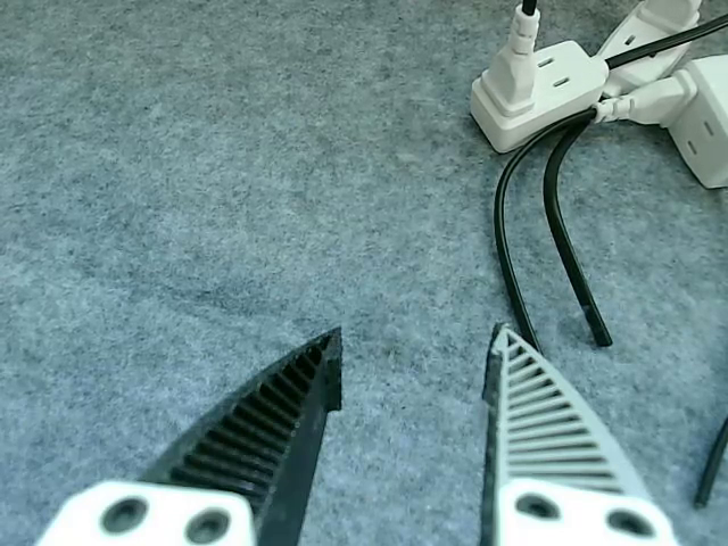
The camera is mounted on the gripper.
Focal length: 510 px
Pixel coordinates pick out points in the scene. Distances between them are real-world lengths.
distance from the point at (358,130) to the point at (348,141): 8 mm
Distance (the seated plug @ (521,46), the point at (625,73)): 65 mm
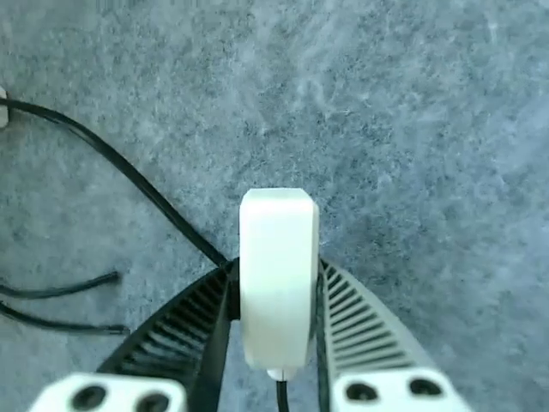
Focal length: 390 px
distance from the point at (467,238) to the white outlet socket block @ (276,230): 77 mm
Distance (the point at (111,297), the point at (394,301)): 129 mm
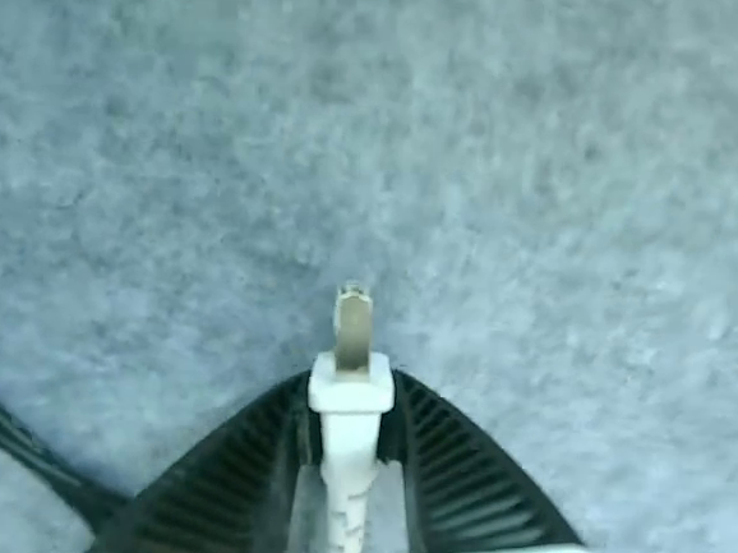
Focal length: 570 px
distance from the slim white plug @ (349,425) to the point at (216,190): 55 mm
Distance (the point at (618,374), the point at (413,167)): 68 mm
